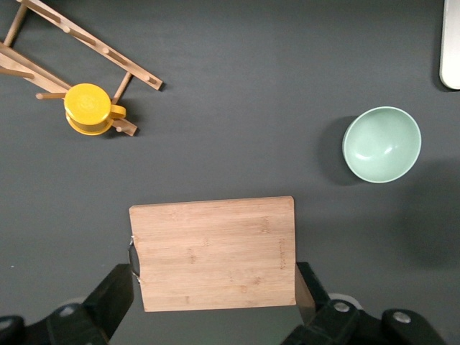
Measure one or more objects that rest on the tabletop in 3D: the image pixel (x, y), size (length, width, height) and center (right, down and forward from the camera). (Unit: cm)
light green bowl: [382, 144]; [12.9, 12.3, 4.8]; [27.6, -5.1, 51.3] cm

